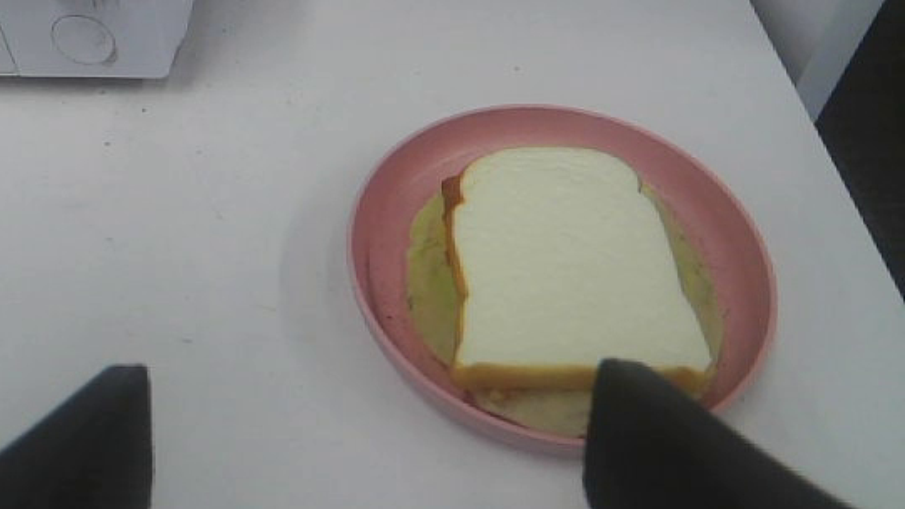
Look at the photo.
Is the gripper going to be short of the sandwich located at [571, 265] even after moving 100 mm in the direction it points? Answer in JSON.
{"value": true}
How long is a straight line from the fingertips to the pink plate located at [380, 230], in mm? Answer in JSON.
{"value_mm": 327}
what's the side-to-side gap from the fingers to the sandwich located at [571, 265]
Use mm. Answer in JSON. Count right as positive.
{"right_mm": 98}
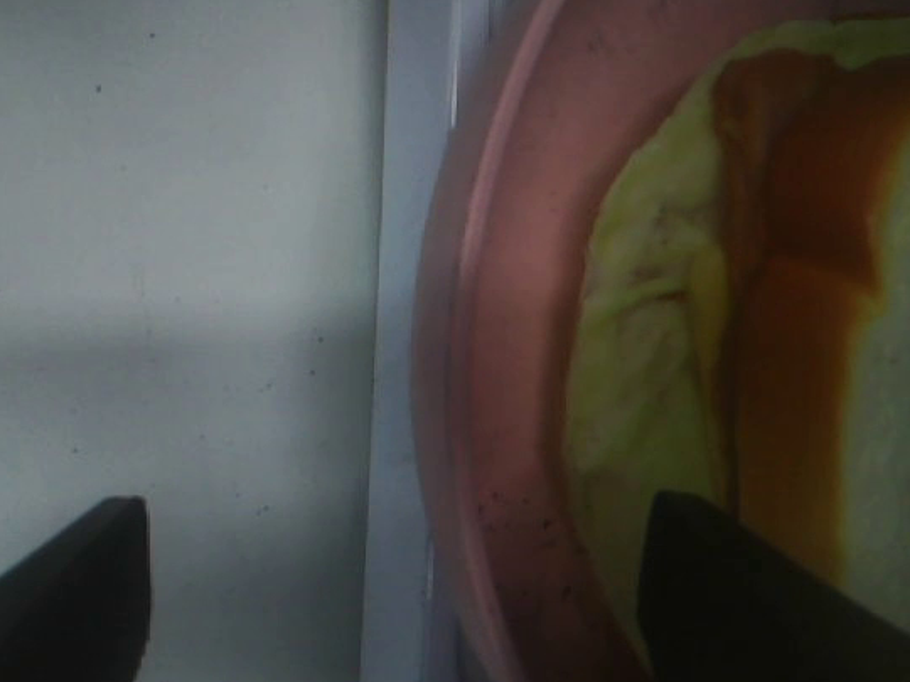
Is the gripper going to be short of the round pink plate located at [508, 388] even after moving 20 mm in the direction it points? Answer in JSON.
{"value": true}
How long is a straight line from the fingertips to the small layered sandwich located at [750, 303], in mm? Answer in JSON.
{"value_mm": 82}
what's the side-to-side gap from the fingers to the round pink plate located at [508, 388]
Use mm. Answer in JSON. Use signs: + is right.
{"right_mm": 21}
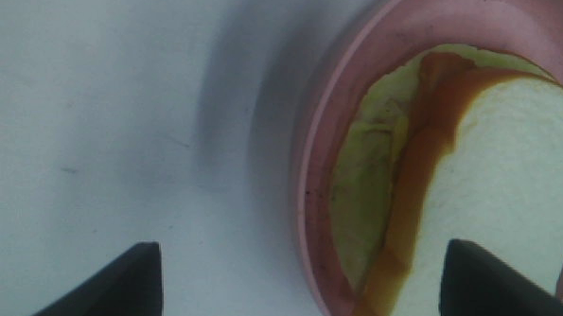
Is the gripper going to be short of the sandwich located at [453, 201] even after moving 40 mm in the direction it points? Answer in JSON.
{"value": true}
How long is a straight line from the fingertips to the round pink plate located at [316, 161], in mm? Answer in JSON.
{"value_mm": 108}
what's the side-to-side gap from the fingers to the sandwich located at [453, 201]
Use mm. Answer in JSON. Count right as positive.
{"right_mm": 68}
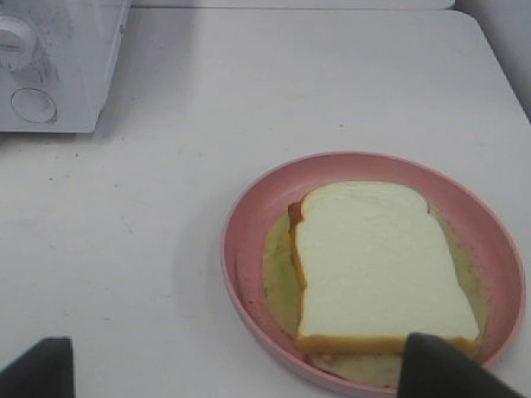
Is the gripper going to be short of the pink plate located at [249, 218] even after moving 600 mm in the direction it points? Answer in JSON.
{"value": false}
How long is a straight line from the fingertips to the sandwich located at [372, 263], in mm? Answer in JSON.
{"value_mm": 277}
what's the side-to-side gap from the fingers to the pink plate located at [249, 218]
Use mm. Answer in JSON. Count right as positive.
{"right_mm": 17}
